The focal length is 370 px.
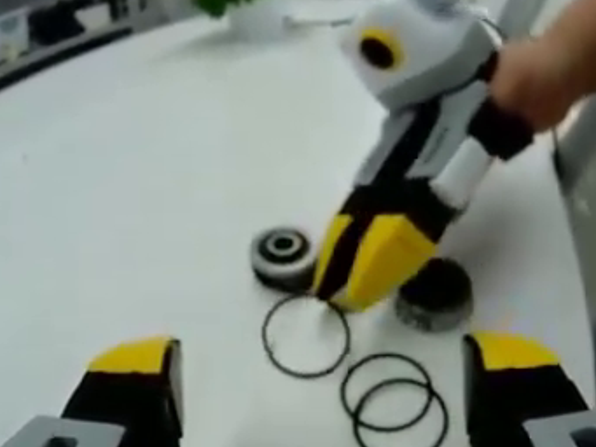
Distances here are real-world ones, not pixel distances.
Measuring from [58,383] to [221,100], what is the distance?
0.408m

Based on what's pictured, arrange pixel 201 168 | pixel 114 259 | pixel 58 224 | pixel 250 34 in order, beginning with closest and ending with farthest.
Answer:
pixel 114 259, pixel 58 224, pixel 201 168, pixel 250 34

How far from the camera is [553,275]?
0.663ft

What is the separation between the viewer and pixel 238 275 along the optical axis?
0.756 ft

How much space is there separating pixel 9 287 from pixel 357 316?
0.820ft

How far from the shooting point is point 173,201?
295mm

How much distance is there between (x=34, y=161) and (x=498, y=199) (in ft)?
1.665

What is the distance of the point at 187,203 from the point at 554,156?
357 millimetres

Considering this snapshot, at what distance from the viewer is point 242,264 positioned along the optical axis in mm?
237

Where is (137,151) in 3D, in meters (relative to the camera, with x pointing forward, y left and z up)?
(0.372, 0.176, 0.074)

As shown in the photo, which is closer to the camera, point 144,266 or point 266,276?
point 266,276

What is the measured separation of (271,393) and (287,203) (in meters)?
0.154

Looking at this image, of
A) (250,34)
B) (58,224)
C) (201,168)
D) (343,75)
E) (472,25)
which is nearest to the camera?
(472,25)

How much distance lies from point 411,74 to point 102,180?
297mm

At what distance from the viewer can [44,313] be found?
0.660ft

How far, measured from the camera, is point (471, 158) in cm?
15.9

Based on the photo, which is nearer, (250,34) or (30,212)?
(30,212)

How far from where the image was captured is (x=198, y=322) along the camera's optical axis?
0.665ft

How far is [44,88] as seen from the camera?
0.672 meters

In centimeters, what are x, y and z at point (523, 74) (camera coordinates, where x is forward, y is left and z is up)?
(17.8, -13.5, 8.5)

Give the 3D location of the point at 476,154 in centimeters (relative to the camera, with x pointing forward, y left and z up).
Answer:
(15.9, -8.4, 3.1)

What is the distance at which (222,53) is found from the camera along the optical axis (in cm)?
72.2

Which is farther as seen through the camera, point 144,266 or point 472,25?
point 144,266
